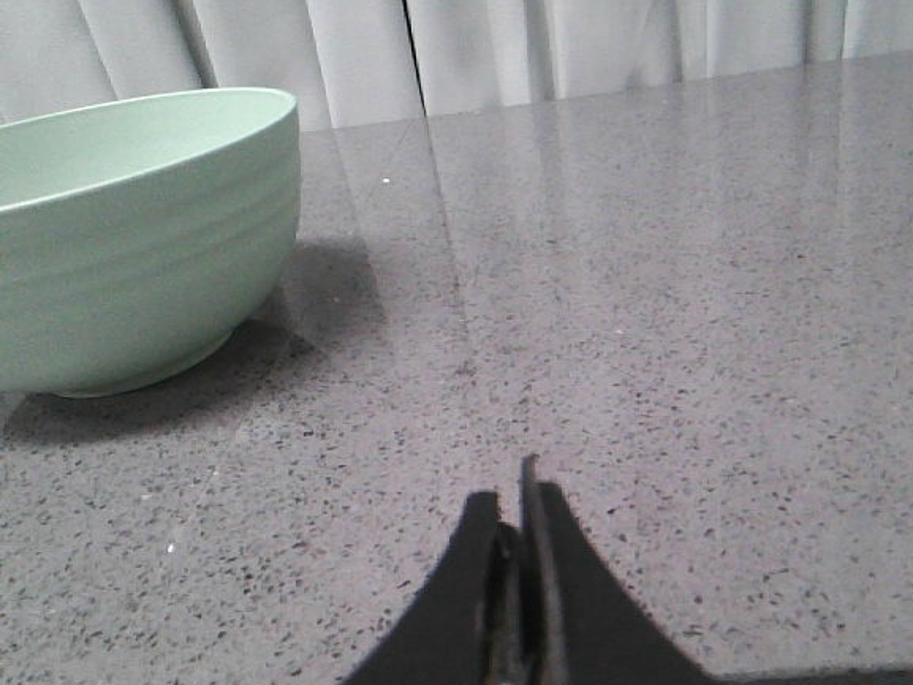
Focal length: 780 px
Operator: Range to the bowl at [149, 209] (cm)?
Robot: 26.3
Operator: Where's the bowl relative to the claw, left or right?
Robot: left
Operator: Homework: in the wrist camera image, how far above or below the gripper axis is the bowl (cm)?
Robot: 1.8 up
